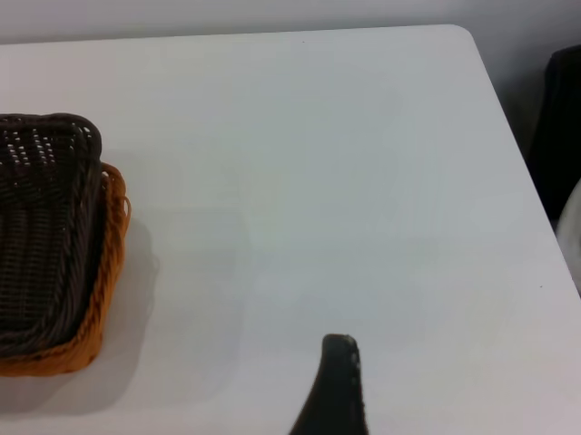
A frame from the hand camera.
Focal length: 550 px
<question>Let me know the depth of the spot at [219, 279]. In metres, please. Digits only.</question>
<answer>0.524</answer>
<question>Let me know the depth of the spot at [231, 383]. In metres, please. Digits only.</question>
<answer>0.470</answer>
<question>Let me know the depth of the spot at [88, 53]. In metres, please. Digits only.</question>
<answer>0.707</answer>
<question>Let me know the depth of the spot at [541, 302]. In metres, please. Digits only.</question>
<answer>0.508</answer>
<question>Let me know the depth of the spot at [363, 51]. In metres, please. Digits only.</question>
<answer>0.703</answer>
